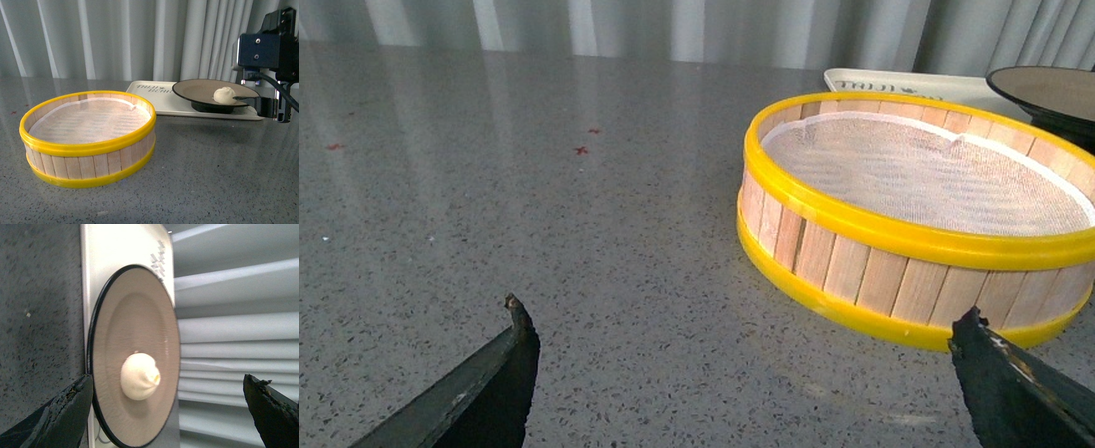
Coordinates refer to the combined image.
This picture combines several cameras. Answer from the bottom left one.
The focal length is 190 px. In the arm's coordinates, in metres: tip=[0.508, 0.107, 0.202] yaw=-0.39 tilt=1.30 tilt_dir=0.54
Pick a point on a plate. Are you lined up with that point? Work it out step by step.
Plate: at (136, 322)
Going straight down, the gripper lands at: (19, 385)
Gap right in the picture ≈ 0.111 m
Gap up in the picture ≈ 0.098 m
Picture right, in the arm's axes = (cos(yaw), sin(yaw)) = (cos(-0.39), sin(-0.39)) = (0.925, -0.380)
Picture up, in the arm's axes = (-sin(yaw), cos(yaw)) = (0.380, 0.925)
Move = gap right × picture right + gap up × picture up = 0.111 × (0.925, -0.380) + 0.098 × (0.380, 0.925) = (0.140, 0.048) m
New position = tip + move = (0.508, 0.107) + (0.140, 0.048) = (0.648, 0.155) m
Length of the move = √(0.140² + 0.048²) = 0.148 m
Lined up (within 0.02 m)? 0.148 ≥ 0.02, so no
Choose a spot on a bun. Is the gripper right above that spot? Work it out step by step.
Bun: at (138, 376)
Going straight down, the gripper lands at: (19, 385)
Gap right in the picture ≈ 0.095 m
Gap up in the picture ≈ 0.019 m
Picture right, in the arm's axes = (cos(yaw), sin(yaw)) = (cos(-0.39), sin(-0.39)) = (0.925, -0.380)
Picture up, in the arm's axes = (-sin(yaw), cos(yaw)) = (0.380, 0.925)
Move = gap right × picture right + gap up × picture up = 0.095 × (0.925, -0.380) + 0.019 × (0.380, 0.925) = (0.095, -0.019) m
New position = tip + move = (0.508, 0.107) + (0.095, -0.019) = (0.603, 0.088) m
Length of the move = √(0.095² + (-0.019)²) = 0.097 m
Lined up (within 0.02 m)? 0.097 ≥ 0.02, so no
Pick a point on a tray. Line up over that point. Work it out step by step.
Tray: at (121, 252)
Going straight down, the gripper lands at: (19, 385)
Gap right in the picture ≈ 0.087 m
Gap up in the picture ≈ 0.210 m
Picture right, in the arm's axes = (cos(yaw), sin(yaw)) = (cos(-0.39), sin(-0.39)) = (0.925, -0.380)
Picture up, in the arm's axes = (-sin(yaw), cos(yaw)) = (0.380, 0.925)
Move = gap right × picture right + gap up × picture up = 0.087 × (0.925, -0.380) + 0.210 × (0.380, 0.925) = (0.160, 0.161) m
New position = tip + move = (0.508, 0.107) + (0.160, 0.161) = (0.668, 0.268) m
Length of the move = √(0.160² + 0.161²) = 0.227 m
Lined up to begin with (within 0.02 m)? 0.227 ≥ 0.02, so no
